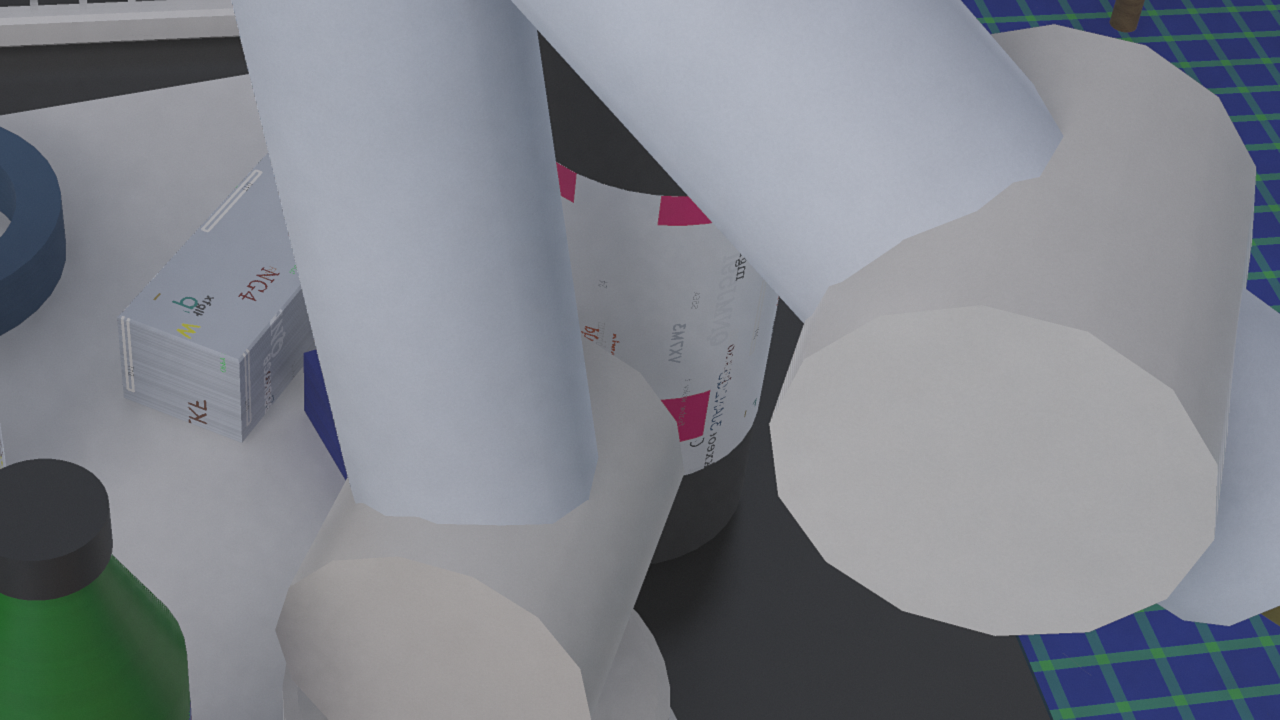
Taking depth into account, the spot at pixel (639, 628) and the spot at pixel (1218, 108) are 270mm apart.
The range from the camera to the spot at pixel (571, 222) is 636mm.
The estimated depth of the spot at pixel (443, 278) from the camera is 506mm.
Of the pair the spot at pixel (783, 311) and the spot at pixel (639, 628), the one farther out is the spot at pixel (783, 311).
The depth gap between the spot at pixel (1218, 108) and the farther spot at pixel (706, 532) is 274mm.
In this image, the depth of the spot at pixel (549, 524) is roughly 565mm.
